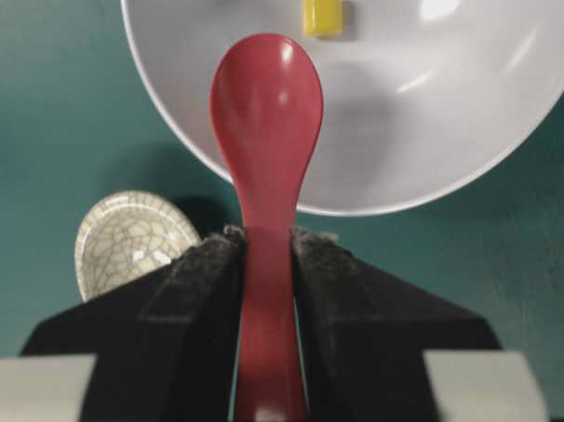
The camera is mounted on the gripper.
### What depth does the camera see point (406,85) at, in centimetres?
25.8

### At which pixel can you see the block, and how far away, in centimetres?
(322,14), 25.1 cm

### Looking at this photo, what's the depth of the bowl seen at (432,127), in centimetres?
23.9

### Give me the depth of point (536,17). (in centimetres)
21.5

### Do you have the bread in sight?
no

